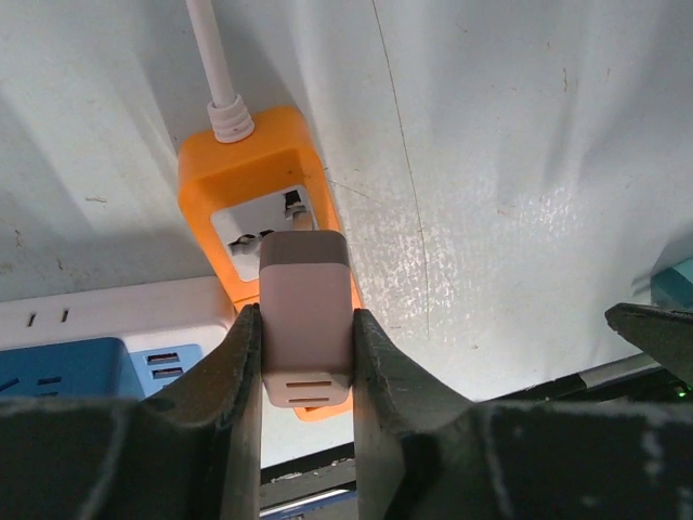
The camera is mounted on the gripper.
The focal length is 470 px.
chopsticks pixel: Chopsticks not visible
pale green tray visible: Nope
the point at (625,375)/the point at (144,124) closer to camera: The point at (144,124)
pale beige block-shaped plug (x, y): (305,314)
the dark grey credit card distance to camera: No dark grey credit card in this image
